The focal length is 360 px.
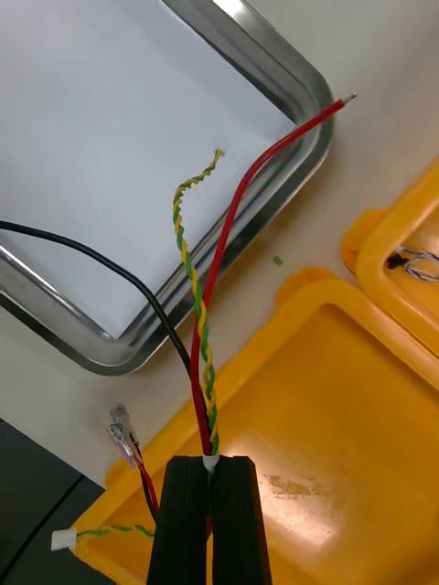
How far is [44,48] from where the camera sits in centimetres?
24.1

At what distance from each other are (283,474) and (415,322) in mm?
198

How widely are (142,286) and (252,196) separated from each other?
0.11m

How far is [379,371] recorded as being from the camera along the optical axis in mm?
290

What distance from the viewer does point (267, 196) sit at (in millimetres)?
232

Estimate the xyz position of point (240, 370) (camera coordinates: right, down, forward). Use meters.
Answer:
(0.019, 0.050, 0.230)

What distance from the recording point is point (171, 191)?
262 millimetres

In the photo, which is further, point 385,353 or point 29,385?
point 29,385

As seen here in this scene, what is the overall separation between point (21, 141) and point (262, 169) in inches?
6.94

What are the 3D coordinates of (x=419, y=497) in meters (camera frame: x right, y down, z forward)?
(0.188, 0.186, 0.322)

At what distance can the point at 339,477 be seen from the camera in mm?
324

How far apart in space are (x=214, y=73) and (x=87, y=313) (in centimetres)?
20.2

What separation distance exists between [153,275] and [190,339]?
0.202 ft

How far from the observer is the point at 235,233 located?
0.783 ft

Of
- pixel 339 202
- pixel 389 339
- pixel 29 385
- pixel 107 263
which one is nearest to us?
pixel 389 339

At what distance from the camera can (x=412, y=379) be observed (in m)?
0.29

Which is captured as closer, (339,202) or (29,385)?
(339,202)

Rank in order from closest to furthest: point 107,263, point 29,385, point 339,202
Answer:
point 339,202, point 107,263, point 29,385

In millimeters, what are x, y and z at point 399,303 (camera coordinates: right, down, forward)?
(109, 7, 208)

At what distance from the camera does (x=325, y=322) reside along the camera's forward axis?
282mm

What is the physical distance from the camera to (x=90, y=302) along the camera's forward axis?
29.4 cm

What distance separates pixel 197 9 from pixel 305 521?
1.395 ft

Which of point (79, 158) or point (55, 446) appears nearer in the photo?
point (79, 158)
